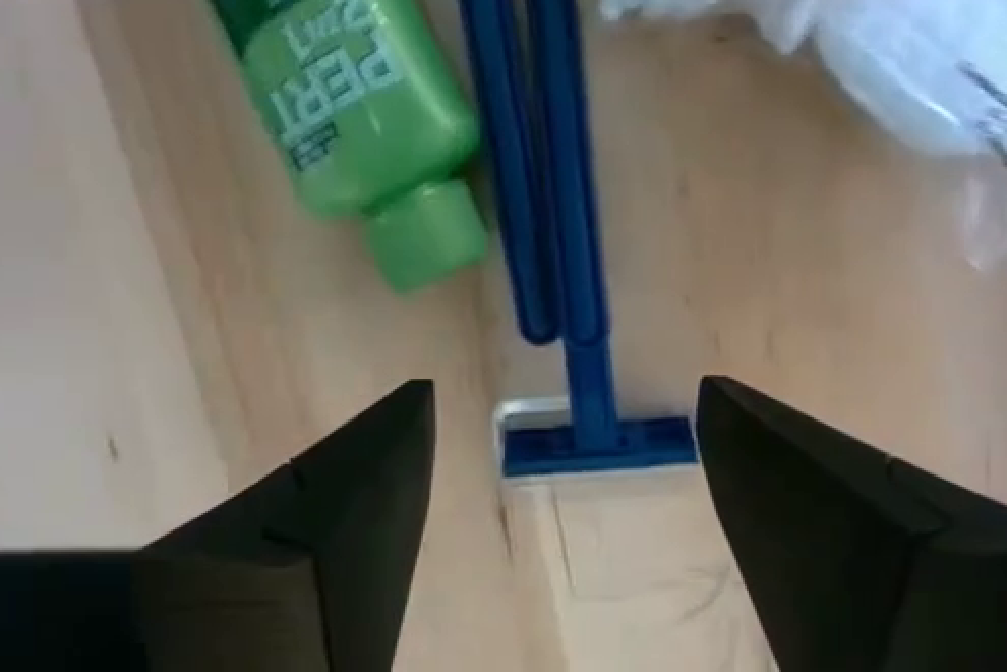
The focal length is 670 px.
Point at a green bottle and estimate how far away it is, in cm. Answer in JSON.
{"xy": [365, 113], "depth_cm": 11.9}
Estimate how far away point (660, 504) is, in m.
0.149
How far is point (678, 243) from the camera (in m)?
0.140
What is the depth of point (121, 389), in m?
0.158
